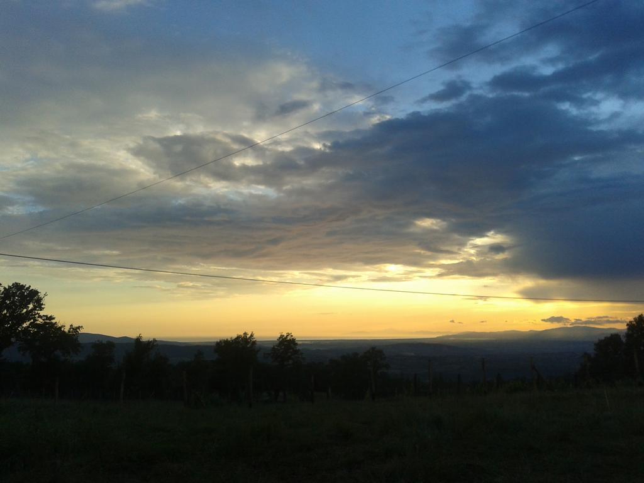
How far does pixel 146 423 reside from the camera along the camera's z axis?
1425 cm

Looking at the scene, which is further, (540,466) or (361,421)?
(361,421)

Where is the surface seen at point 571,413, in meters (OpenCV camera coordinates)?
(7.26, 5.01, 14.62)

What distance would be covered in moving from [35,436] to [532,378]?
72.2 ft

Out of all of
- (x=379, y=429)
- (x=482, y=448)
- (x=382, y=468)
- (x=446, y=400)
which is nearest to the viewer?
(x=382, y=468)

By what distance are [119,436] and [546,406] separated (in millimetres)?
13008

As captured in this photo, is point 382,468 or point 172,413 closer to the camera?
point 382,468

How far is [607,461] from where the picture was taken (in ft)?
30.1

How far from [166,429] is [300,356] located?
46308 mm

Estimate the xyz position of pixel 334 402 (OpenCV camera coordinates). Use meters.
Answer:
(0.54, 7.06, 21.97)

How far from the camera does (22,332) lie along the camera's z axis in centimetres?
4209

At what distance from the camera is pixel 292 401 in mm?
24625

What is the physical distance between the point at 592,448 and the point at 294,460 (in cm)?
608

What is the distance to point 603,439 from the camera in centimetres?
1100

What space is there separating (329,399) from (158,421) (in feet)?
40.1

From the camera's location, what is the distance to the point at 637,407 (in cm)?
1477

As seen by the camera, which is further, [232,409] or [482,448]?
[232,409]

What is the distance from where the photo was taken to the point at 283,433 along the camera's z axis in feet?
39.7

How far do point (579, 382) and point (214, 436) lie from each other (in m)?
22.8

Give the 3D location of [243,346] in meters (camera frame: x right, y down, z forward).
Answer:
(-7.74, 10.27, 49.25)

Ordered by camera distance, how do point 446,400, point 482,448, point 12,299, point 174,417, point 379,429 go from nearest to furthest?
point 482,448 → point 379,429 → point 174,417 → point 446,400 → point 12,299

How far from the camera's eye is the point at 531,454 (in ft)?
32.5

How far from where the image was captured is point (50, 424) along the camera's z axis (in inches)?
489
